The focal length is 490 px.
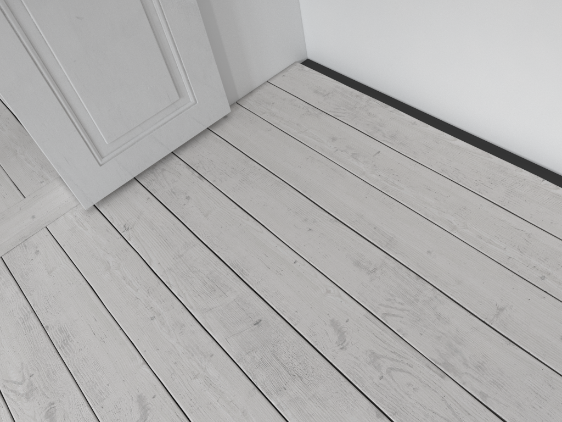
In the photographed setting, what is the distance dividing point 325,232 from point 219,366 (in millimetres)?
506

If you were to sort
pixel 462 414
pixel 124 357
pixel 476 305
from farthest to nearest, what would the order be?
pixel 124 357, pixel 476 305, pixel 462 414

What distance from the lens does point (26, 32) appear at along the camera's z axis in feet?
4.32

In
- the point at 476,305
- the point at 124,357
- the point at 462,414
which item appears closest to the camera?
the point at 462,414

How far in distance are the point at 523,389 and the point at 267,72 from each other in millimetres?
1493

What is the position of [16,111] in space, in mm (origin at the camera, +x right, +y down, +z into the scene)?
(-757, -280, 1391)

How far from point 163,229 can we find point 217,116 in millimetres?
532

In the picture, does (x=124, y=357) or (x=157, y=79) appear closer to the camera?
(x=124, y=357)

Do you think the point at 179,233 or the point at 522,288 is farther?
the point at 179,233

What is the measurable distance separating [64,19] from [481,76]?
1242 mm

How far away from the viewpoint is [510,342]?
1187 millimetres

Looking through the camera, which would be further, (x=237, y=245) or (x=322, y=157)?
(x=322, y=157)

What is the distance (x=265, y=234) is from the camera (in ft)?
5.04

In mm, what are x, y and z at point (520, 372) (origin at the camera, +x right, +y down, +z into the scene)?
(560, 381, 1138)

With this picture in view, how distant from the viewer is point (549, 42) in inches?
50.5

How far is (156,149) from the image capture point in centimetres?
179

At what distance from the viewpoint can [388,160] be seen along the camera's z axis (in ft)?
5.41

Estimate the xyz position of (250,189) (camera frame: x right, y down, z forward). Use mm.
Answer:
(-105, -67, 1674)

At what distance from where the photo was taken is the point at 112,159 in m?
1.68

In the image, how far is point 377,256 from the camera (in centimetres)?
141

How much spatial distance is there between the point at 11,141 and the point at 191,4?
1.09m

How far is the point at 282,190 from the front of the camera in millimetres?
1645

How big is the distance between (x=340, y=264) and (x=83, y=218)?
0.93 m
